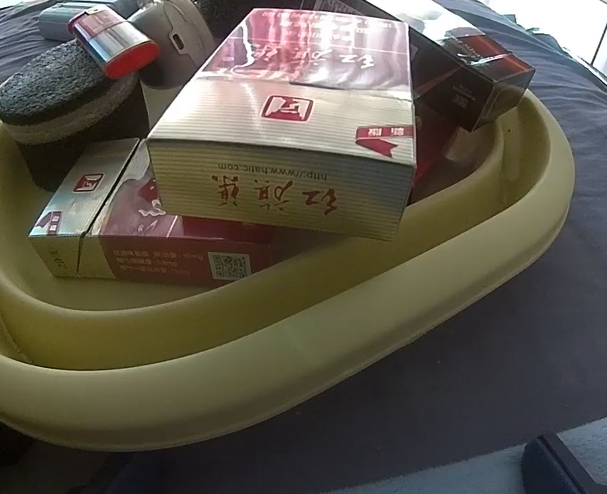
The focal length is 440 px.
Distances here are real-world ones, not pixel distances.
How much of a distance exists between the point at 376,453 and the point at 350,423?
0.012 m

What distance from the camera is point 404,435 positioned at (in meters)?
0.123

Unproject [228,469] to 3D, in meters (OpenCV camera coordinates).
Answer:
(-0.023, 0.063, 0.115)

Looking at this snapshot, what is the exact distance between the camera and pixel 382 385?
0.444ft

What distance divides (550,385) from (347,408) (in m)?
0.073

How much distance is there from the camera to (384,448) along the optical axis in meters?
0.120

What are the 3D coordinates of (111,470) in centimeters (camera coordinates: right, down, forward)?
(-5.0, 5.3, 9.3)

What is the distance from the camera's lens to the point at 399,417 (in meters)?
0.127

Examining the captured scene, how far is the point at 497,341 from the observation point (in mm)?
146

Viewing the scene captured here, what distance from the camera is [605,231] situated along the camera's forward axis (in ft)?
0.600

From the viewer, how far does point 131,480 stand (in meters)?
0.096

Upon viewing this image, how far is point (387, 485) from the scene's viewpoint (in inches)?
4.40

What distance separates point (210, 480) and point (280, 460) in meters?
0.022

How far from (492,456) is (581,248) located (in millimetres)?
113

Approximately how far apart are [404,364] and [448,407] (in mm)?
21

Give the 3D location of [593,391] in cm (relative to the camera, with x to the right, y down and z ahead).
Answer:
(10.6, 5.0, 13.1)

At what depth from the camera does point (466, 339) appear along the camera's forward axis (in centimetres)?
14.6
